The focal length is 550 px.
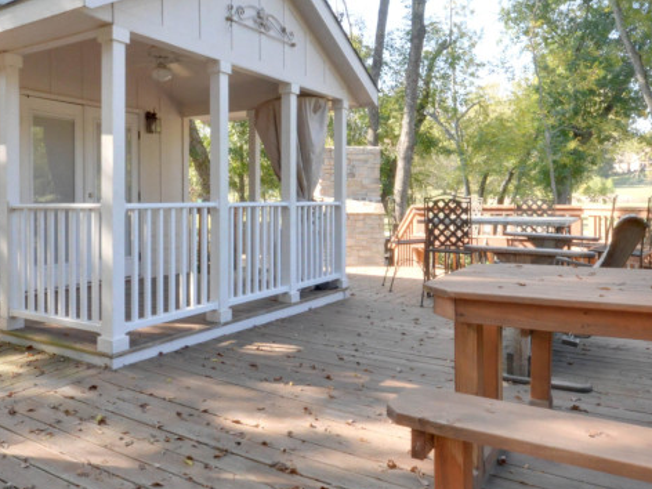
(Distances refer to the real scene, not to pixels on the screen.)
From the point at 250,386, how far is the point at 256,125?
153 inches

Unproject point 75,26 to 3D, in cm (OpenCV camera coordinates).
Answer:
(-174, -151, 357)

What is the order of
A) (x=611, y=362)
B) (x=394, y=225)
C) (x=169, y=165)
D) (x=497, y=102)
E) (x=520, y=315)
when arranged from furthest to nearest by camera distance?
(x=497, y=102) > (x=394, y=225) > (x=169, y=165) > (x=611, y=362) > (x=520, y=315)

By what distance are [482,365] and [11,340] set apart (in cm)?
351

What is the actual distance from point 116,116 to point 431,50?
61.2 feet

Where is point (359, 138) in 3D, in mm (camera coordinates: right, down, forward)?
(1193, -3937, 20562)

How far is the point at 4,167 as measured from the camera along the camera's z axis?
414 cm

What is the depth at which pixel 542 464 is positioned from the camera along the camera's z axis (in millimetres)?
2702

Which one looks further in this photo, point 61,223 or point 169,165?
point 169,165

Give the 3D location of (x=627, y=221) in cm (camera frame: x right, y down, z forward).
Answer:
(199, -17, 399)

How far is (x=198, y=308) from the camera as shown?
14.7 ft

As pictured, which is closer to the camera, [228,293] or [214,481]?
[214,481]

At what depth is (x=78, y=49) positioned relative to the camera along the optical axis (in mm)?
5262

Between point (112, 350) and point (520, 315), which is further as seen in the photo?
point (112, 350)

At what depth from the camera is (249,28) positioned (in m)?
4.90

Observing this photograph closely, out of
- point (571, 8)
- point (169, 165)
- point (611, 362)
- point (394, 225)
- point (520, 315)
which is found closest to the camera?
point (520, 315)

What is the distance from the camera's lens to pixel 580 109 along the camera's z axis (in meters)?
18.0

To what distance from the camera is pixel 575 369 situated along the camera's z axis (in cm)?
422

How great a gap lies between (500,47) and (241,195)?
11.1m

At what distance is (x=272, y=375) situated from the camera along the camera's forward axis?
3767 millimetres

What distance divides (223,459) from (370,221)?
26.4 ft

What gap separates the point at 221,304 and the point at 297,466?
239 cm

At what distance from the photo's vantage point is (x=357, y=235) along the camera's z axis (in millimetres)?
10434
